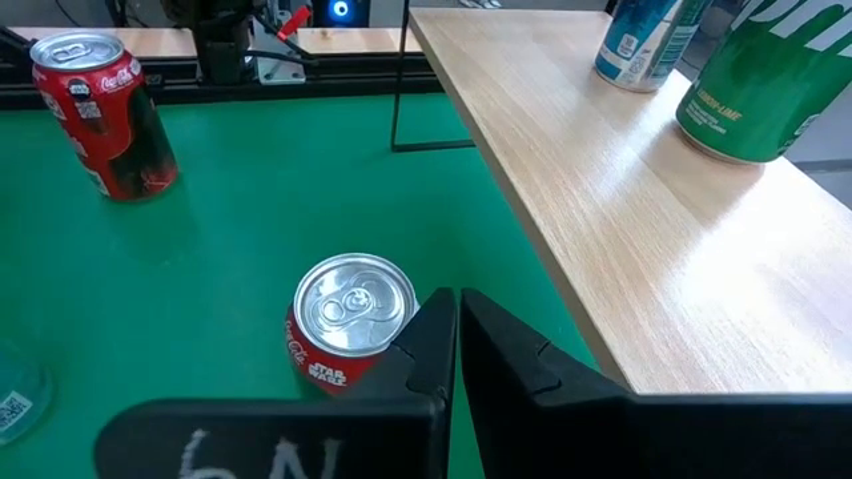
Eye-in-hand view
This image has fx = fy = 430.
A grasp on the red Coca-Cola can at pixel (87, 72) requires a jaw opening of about 63 millimetres.
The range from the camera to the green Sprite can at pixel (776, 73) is 218 millimetres.
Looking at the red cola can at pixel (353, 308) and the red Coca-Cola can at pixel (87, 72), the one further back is the red Coca-Cola can.
